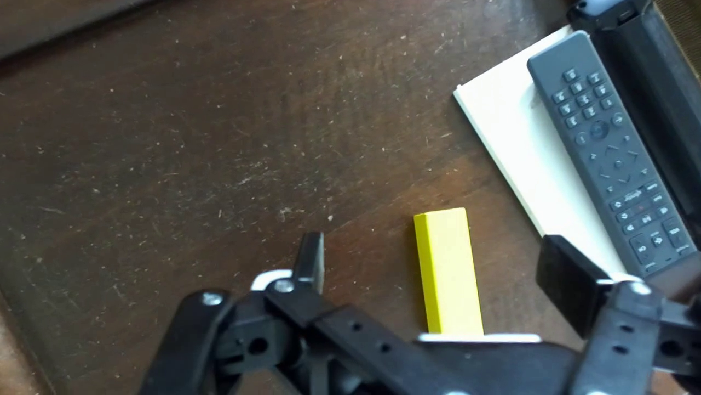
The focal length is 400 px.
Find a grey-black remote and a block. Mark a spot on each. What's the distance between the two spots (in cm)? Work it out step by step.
Grey-black remote: at (613, 153), depth ≈ 27.3 cm
Block: at (452, 246), depth ≈ 25.2 cm
Offset across the image ≈ 13.0 cm
Depth offset = 27.3 − 25.2 = 2.1 cm
Straight-line distance = √(offset across the image² + depth offset²) = √(13.0² + 2.1²) = 13.2 cm
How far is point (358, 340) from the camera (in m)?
0.086
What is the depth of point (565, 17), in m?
0.312
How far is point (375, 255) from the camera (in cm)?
27.0
